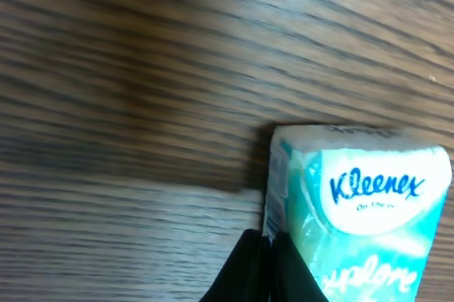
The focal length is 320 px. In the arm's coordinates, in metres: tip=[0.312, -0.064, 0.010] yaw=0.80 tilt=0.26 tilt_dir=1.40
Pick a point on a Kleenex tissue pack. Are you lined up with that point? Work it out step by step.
Kleenex tissue pack: pixel (359, 178)
Going straight down, the gripper lands at: (250, 210)
Offset right in the image ≈ 0.026 m
Offset up in the image ≈ 0.022 m
Image right, in the arm's axes = (cos(yaw), sin(yaw)) = (cos(0.80), sin(0.80)) = (0.697, 0.717)
Image up, in the arm's axes = (-sin(yaw), cos(yaw)) = (-0.717, 0.697)
Move = offset right × image right + offset up × image up = 0.026 × (0.697, 0.717) + 0.022 × (-0.717, 0.697) = (0.002, 0.034) m
New position = tip + move = (0.312, -0.064) + (0.002, 0.034) = (0.314, -0.030) m
Length of the move = √(0.002² + 0.034²) = 0.034 m
Lined up (within 0.02 m)? 0.034 ≥ 0.02, so no
